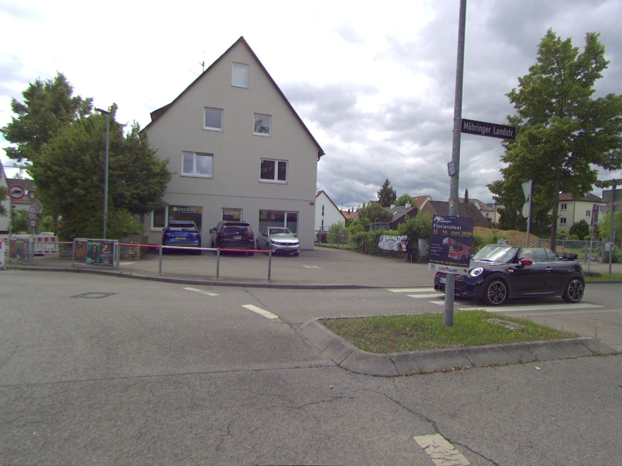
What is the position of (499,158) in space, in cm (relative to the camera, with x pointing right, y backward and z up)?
(785, -1626, 299)

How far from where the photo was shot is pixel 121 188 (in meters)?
17.0

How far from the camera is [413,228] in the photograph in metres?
20.0

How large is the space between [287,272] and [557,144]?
11787mm

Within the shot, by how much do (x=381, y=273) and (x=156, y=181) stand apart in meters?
12.2

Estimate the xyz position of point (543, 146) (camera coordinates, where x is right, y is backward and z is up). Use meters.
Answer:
(9.24, -15.55, 3.29)

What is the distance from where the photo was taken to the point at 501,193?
16417mm

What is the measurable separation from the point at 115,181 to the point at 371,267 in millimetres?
11705

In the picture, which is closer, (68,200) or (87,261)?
(87,261)

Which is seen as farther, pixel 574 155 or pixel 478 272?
pixel 574 155

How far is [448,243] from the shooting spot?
5821 millimetres

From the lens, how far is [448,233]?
5788 mm

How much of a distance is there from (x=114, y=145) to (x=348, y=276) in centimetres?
1327

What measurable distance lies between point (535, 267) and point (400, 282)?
11.9 feet

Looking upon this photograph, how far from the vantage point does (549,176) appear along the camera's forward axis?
56.0 ft

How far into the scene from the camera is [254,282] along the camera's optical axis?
1085 centimetres

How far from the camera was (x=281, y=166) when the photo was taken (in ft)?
97.3

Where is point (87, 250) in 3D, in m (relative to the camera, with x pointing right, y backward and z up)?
(-7.87, -13.22, -0.60)

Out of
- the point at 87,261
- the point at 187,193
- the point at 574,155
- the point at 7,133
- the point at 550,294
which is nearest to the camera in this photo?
the point at 550,294

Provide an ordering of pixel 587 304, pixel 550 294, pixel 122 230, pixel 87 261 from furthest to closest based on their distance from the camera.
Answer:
1. pixel 122 230
2. pixel 87 261
3. pixel 550 294
4. pixel 587 304

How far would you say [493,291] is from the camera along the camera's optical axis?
9089mm

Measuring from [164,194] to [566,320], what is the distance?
20.4 metres

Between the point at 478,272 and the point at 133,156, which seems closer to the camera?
the point at 478,272
